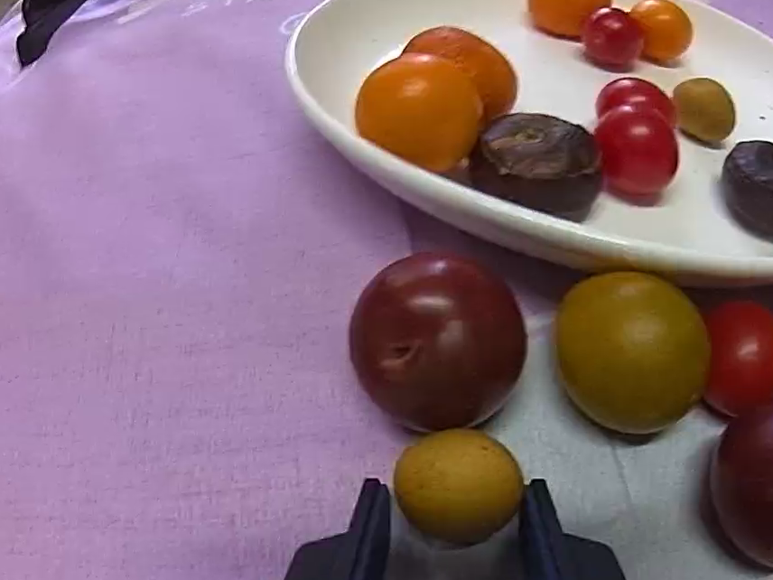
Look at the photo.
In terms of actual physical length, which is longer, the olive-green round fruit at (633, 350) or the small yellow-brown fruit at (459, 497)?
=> The olive-green round fruit
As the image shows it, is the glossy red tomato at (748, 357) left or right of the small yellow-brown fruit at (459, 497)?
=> Right
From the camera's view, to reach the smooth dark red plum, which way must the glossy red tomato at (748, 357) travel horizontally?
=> Left
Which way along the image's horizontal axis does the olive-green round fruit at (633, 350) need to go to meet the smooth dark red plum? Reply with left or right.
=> Left
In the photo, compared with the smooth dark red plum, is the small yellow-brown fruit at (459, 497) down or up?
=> Down
